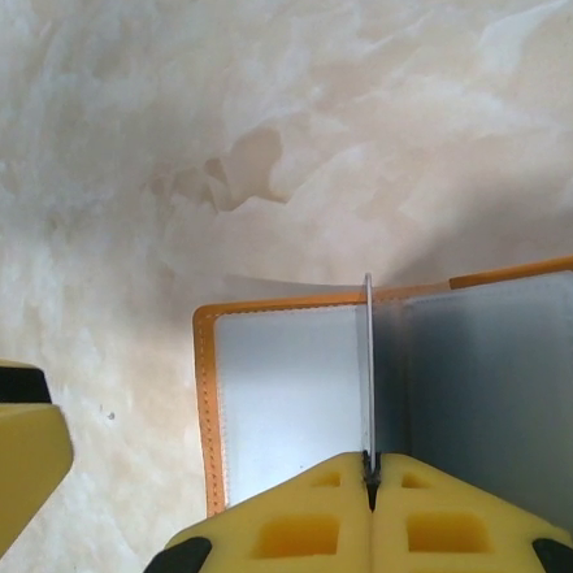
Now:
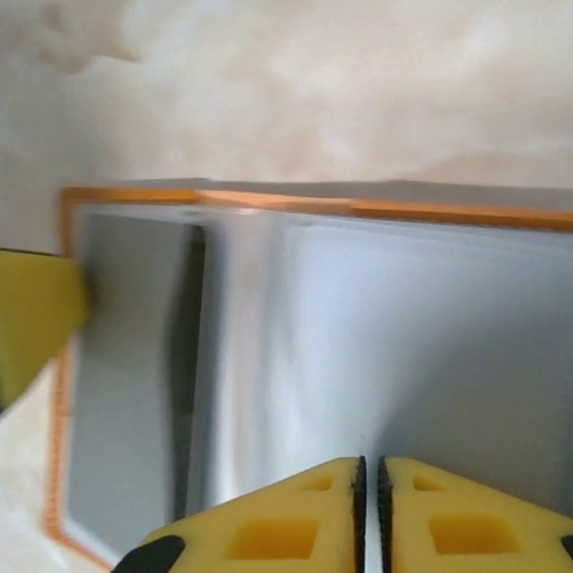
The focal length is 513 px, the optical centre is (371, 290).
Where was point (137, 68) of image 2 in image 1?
[284, 207]
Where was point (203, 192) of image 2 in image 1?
[340, 304]
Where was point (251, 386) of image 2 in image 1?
hidden
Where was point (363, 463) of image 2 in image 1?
on the gripper
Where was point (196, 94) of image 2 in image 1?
[334, 228]
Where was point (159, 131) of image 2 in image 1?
[301, 256]
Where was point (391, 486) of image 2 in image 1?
on the gripper
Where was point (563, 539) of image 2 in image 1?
on the gripper
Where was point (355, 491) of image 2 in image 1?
on the gripper
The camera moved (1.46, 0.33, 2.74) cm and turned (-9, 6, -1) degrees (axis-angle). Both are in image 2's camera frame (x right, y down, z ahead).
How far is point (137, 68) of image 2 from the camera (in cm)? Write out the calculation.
Match in image 1: (284, 207)
Lens distortion: small
Corrected for the turn = (284, 207) rotated by (9, -6, 1) degrees = (225, 116)
Disparity in x = 225 - 137 = 88 px
Pixels from centre = 225 - 371 = -146 px
Depth = (focal length * move right - pixels from centre * move ahead) / disparity = (513 * 1.46 - (-146) * 2.74) / 88 = (748.98 - (-400.04)) / 88 = 1149.02 / 88 = 13.1 cm
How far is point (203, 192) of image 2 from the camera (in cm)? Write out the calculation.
Match in image 1: (340, 304)
Lens distortion: small
Corrected for the turn = (340, 304) rotated by (9, -6, 1) degrees = (285, 222)
Disparity in x = 285 - 203 = 82 px
Pixels from centre = 285 - 371 = -86 px
Depth = (focal length * move right - pixels from centre * move ahead) / disparity = (513 * 1.46 - (-86) * 2.74) / 82 = (748.98 - (-235.64)) / 82 = 984.62 / 82 = 12.0 cm
